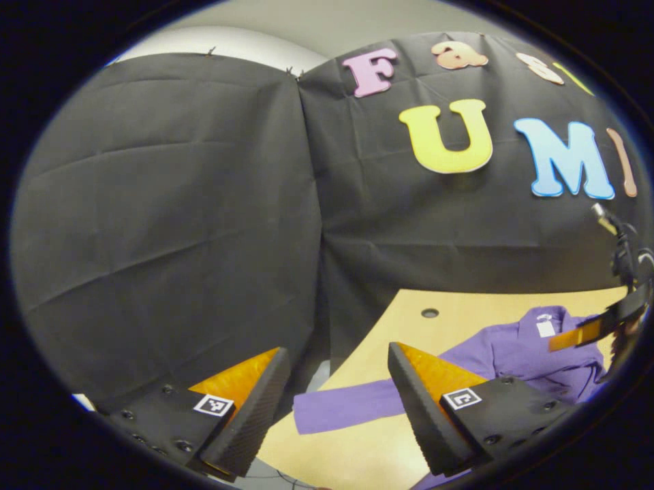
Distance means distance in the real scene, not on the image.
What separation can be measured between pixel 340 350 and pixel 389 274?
2.498 feet

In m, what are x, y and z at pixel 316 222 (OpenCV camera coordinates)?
(-0.058, -0.142, 1.180)

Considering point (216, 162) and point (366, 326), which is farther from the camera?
point (366, 326)

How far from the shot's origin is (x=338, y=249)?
115.2 centimetres

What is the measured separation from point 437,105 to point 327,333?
1.512 metres

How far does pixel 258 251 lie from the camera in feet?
3.006

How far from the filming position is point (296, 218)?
1.074 m

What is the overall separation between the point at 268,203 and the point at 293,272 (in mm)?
396

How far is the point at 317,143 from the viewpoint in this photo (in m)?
1.097

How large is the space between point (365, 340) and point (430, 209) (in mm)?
594

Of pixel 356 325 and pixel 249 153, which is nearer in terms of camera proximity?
pixel 249 153

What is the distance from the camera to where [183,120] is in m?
0.606

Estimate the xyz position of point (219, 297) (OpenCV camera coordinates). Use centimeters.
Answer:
(-42.9, 23.6, 76.9)

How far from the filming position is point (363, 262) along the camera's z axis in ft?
3.479

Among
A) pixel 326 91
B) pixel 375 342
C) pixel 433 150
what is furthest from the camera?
pixel 326 91

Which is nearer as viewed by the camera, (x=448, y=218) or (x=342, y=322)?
(x=448, y=218)

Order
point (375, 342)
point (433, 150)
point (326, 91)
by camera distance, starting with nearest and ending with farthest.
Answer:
point (375, 342)
point (433, 150)
point (326, 91)

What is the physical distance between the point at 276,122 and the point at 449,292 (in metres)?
1.236

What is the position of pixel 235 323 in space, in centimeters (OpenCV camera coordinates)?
(-39.1, 37.5, 80.9)

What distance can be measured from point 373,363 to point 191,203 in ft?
2.775

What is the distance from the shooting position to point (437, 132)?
675 millimetres

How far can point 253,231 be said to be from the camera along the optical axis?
35.30 inches

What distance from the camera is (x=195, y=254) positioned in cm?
70.5
